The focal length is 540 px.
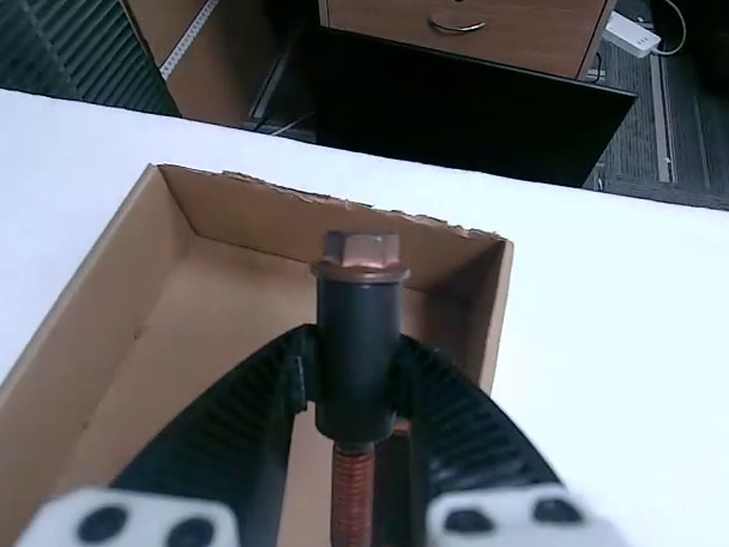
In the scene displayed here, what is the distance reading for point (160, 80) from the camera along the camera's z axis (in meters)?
1.071

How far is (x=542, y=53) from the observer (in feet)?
3.280

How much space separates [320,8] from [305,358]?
1.038m

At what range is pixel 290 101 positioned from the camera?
139.1cm

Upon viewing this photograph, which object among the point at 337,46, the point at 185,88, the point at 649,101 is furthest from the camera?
the point at 649,101

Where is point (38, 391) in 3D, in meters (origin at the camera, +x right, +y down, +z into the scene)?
(-0.112, 0.041, 0.189)

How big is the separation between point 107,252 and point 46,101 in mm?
182

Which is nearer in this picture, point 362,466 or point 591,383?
point 362,466

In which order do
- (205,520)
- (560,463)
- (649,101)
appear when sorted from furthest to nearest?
(649,101), (560,463), (205,520)

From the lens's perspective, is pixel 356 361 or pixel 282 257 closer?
pixel 356 361

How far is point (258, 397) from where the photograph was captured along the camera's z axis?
106 mm

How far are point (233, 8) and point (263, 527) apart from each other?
1349 millimetres

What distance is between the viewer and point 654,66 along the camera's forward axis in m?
1.375

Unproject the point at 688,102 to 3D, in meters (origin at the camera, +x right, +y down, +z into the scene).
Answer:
(0.791, -0.417, 1.303)

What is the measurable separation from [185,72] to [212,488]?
1175 millimetres

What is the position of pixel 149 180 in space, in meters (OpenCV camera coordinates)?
(-0.088, -0.038, 0.225)

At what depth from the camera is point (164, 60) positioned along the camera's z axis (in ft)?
3.494

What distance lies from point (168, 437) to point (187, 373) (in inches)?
5.65

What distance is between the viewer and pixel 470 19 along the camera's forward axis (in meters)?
0.974

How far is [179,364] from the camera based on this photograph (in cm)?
23.3

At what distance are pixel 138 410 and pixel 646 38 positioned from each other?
1585 mm

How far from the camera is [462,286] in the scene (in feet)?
0.766

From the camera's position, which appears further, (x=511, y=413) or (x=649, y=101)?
(x=649, y=101)
